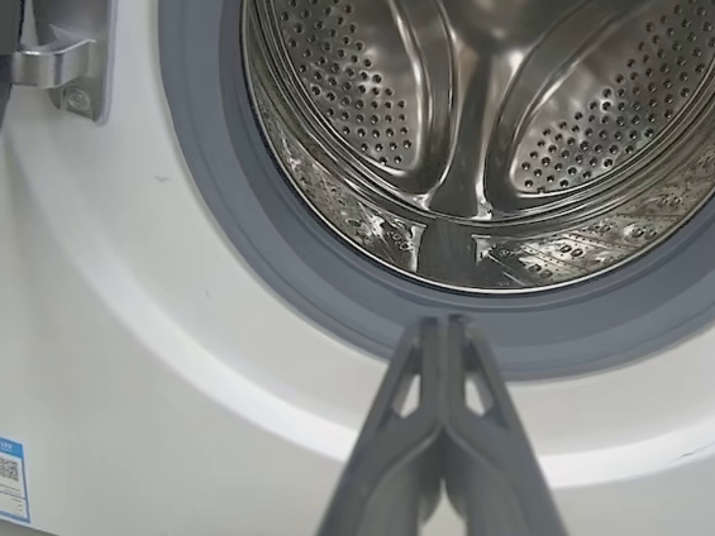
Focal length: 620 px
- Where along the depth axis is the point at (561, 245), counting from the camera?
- About 27.4 in
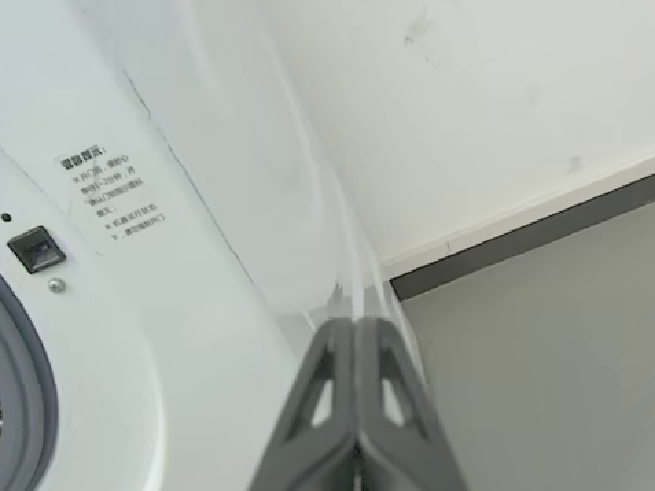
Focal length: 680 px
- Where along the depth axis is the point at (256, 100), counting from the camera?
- About 22.2 in
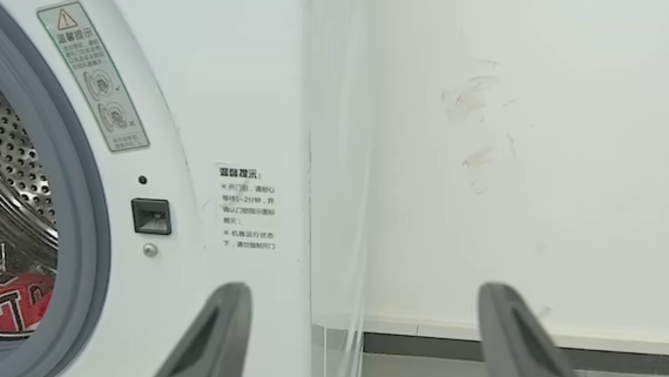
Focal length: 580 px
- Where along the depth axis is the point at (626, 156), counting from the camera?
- About 34.8 in
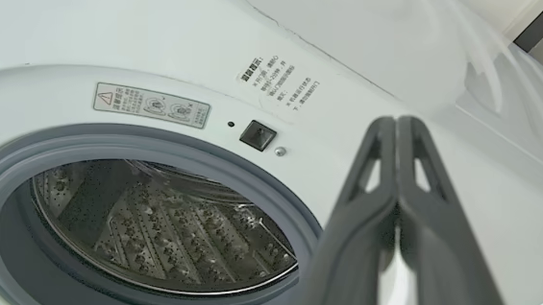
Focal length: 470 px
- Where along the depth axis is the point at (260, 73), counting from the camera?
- About 13.4 in
